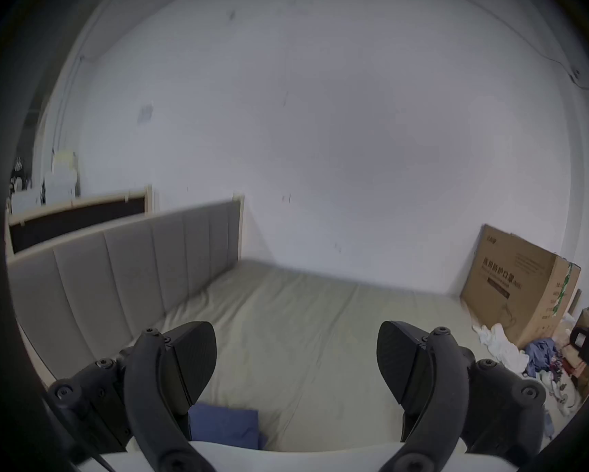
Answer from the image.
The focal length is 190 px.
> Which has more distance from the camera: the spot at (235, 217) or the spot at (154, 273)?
the spot at (235, 217)
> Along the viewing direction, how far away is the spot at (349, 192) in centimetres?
98.9cm
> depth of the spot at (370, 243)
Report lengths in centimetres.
102.7cm
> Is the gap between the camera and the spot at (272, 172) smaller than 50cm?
no
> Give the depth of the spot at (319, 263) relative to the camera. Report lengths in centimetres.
111.9cm
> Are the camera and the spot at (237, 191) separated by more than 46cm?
yes
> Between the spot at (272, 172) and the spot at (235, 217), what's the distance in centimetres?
32.9cm
